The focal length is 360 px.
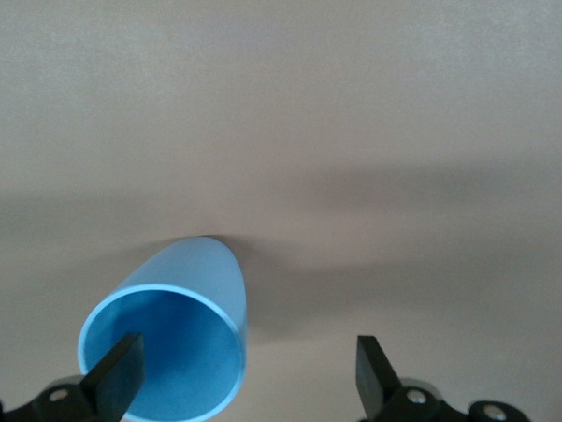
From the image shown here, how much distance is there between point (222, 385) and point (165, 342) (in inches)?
2.28

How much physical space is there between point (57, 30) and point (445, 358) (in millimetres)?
366

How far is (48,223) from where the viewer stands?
0.836 feet

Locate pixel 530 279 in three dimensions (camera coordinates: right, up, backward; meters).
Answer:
(0.191, -0.052, -0.276)

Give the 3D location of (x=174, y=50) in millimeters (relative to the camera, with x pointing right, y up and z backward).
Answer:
(-68, 102, -229)

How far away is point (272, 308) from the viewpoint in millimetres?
276

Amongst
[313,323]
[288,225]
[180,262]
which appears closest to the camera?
[180,262]

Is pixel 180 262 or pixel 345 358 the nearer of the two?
pixel 180 262

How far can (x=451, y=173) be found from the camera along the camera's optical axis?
0.831 ft

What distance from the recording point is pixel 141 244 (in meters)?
0.261

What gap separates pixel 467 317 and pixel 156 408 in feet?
0.764

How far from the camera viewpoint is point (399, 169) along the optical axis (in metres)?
0.252

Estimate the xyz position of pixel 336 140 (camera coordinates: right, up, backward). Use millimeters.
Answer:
(37, 47, -246)

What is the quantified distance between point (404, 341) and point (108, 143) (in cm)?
26.4

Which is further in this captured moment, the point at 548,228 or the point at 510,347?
the point at 510,347

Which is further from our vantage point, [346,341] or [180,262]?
[346,341]

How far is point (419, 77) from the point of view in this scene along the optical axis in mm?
237

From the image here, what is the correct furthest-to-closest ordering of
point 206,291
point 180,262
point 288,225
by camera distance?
point 288,225, point 180,262, point 206,291

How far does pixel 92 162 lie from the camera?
245 mm

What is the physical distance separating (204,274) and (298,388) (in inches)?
6.61

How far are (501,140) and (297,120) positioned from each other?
14.1cm

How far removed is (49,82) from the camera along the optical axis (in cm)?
23.1

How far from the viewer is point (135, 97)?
0.235m
